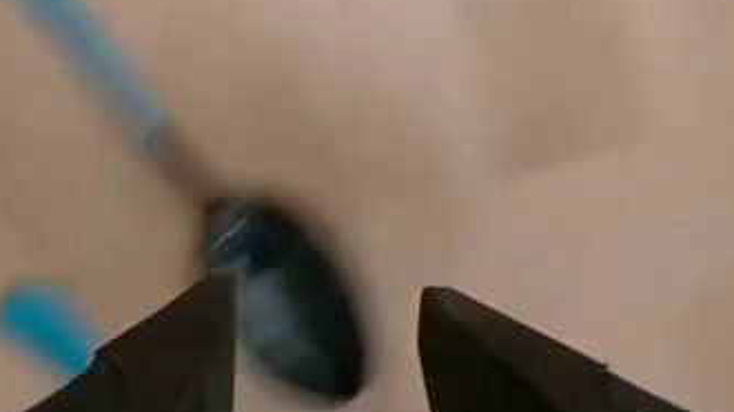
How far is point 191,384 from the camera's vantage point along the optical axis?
6.8cm

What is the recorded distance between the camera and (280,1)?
7.99 inches

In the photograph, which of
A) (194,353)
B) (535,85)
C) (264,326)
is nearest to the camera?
(194,353)

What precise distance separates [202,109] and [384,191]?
0.059 m

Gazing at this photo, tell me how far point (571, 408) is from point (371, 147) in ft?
0.497

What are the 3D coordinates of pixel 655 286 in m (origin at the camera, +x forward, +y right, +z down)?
(0.235, 0.087, 0.025)

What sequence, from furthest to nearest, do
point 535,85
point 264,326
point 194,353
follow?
point 535,85 → point 264,326 → point 194,353

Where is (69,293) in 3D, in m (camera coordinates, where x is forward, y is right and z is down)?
(0.208, -0.090, 0.027)

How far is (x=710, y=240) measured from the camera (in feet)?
0.770

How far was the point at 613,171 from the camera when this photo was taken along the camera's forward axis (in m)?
0.227

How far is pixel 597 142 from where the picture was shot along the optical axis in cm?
22.4

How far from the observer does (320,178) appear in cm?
21.4

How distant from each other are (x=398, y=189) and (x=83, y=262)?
97 millimetres

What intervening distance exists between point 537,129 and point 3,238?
163mm

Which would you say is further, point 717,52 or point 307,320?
point 717,52

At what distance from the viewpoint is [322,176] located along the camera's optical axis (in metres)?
0.214

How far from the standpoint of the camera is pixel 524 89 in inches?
8.59

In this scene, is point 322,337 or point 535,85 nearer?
point 322,337

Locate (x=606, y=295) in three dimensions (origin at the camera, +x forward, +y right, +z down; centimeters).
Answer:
(23.3, 7.2, 2.7)

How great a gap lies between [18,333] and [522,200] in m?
0.158

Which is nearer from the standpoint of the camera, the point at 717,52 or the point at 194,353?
the point at 194,353

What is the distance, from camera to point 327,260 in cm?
20.3

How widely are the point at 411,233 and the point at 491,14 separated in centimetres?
6.8
